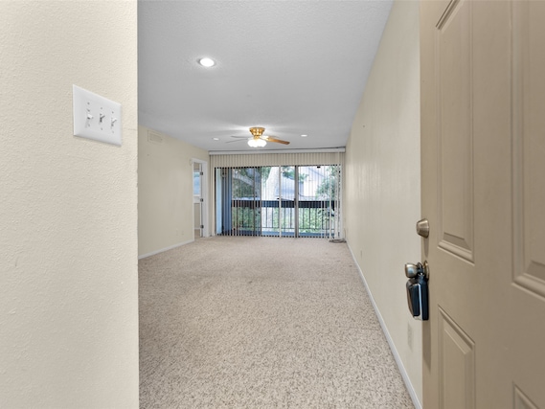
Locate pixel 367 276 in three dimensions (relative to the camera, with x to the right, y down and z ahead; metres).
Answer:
(1.08, 0.82, 3.00)

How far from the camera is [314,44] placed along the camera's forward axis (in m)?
2.20

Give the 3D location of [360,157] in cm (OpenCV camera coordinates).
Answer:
(117, -62, 349)

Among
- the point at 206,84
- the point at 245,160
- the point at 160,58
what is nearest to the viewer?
the point at 160,58

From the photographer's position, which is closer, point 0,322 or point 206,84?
point 0,322

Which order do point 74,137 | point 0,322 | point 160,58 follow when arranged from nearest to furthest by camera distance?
point 0,322 → point 74,137 → point 160,58

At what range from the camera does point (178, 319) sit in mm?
2351

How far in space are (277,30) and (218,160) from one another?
5.70 meters

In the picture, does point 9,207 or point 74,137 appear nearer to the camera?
point 9,207

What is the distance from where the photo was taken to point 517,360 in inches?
15.5

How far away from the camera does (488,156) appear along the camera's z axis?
474 millimetres

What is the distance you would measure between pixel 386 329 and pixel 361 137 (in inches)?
90.9

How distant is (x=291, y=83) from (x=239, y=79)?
1.90 feet

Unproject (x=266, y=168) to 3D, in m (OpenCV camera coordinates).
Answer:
(-0.16, -1.03, 7.48)

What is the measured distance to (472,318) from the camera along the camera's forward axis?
52 cm

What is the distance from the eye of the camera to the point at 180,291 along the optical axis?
10.1ft

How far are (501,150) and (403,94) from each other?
1.24 m

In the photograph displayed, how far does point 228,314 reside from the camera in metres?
2.44

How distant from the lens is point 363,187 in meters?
3.23

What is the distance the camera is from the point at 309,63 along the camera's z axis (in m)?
2.52

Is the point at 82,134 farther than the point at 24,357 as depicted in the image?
Yes

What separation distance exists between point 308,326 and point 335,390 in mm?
725

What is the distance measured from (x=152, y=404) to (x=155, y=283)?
2.18 metres
